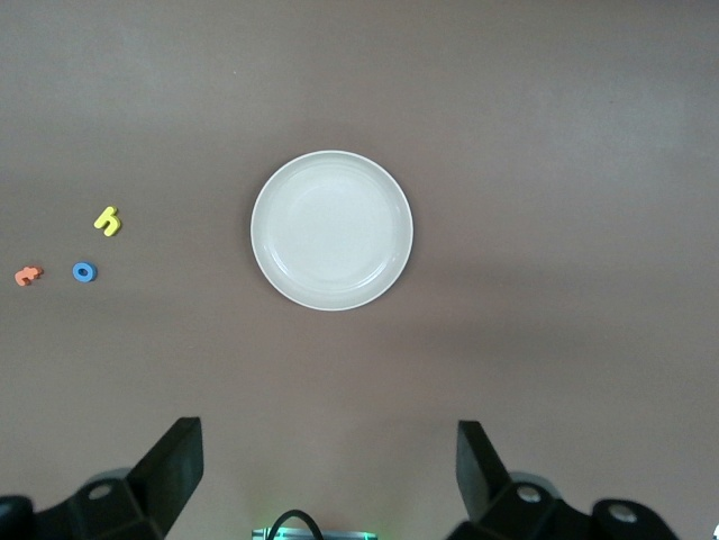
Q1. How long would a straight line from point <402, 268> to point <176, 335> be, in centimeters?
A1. Roughly 31.4 centimeters

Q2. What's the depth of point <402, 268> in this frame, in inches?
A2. Roughly 21.6 inches

